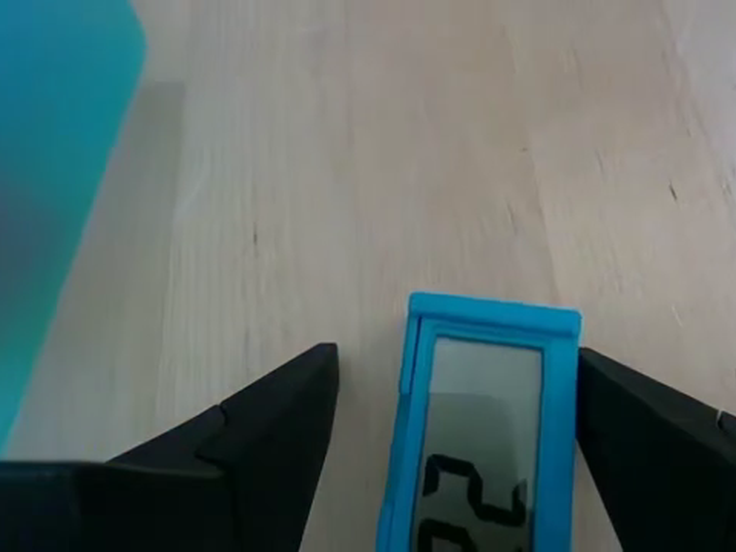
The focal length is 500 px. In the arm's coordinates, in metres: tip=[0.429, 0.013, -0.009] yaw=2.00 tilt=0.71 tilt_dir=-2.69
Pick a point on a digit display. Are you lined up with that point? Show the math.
Digit display: pixel (485, 437)
Spot straight below the gripper: (450, 367)
Gap right in the picture ~ 0.005 m
Gap up in the picture ~ -0.016 m
Picture right, in the arm's axes = (cos(yaw), sin(yaw)) = (cos(2.00), sin(2.00)) = (-0.416, 0.909)
Picture up, in the arm's axes = (-sin(yaw), cos(yaw)) = (-0.909, -0.416)
Move = gap right * picture right + gap up * picture up = 0.005 * (-0.416, 0.909) + (-0.016) * (-0.909, -0.416) = (0.012, 0.011) m
Goal = tip + move = (0.429, 0.013) + (0.012, 0.011) = (0.441, 0.024) m
Length of the move = sqrt(0.012**2 + 0.011**2) = 0.016 m
Lined up (within 0.02 m)? 0.016 < 0.02, so yes
